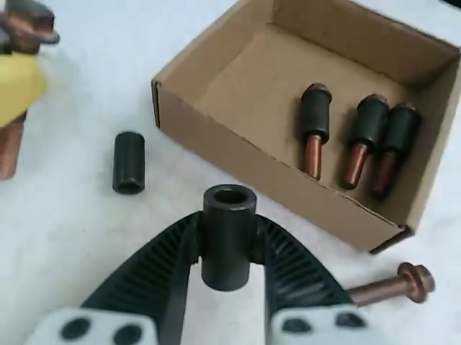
Need the sleeve's length. (Unit: inches)
=> The real-world length of the sleeve comes to approximately 1.6 in.
Judging by the image, how wide do you think the sleeve is? (Unit: inches)
=> Side to side, the width of the sleeve is about 0.8 in.
